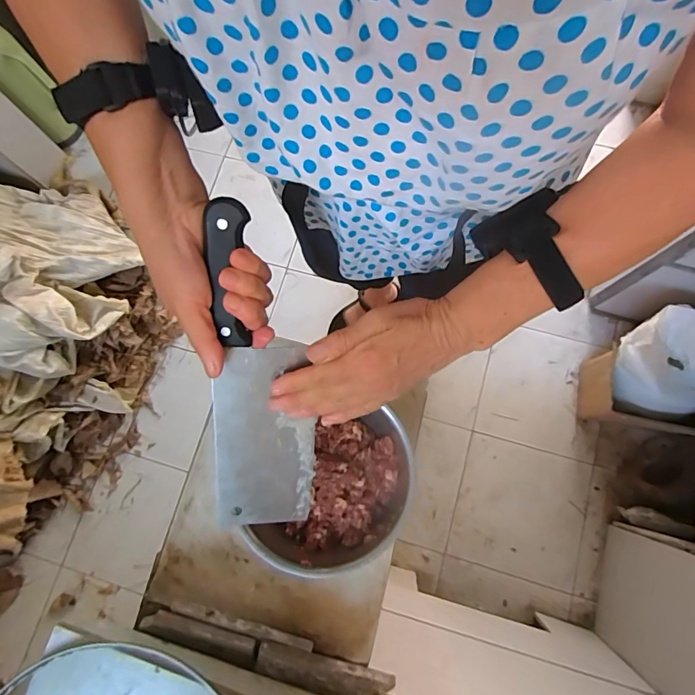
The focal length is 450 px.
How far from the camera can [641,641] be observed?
0.87 meters

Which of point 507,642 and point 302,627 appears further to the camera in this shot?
point 507,642

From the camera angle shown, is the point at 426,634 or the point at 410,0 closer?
the point at 410,0

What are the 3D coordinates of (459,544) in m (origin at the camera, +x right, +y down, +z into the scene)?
(0.280, 0.486, 1.116)

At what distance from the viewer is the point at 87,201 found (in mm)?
1298

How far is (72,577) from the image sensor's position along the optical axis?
124.1 cm

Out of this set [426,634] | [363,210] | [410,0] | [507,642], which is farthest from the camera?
[507,642]

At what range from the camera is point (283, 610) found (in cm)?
52.6

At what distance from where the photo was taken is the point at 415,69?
0.19m

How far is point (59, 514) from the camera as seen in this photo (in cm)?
128.0

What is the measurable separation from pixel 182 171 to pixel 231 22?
0.411ft

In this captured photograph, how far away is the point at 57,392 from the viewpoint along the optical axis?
1.23 m

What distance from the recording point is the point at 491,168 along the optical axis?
0.773ft

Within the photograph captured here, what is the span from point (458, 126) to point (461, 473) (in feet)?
3.48

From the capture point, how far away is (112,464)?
4.202ft

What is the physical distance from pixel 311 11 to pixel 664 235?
0.24 m

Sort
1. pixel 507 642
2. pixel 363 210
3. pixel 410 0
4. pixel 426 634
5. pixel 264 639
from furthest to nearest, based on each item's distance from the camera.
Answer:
pixel 507 642
pixel 426 634
pixel 264 639
pixel 363 210
pixel 410 0

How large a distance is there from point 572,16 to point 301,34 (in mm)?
124

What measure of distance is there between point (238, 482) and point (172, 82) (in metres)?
0.32

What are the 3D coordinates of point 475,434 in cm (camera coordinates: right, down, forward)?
(33.7, 22.4, 116.5)

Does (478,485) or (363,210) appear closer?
(363,210)

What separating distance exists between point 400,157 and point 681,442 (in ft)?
3.81

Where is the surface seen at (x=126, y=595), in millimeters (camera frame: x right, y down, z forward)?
(-590, 660, 1224)
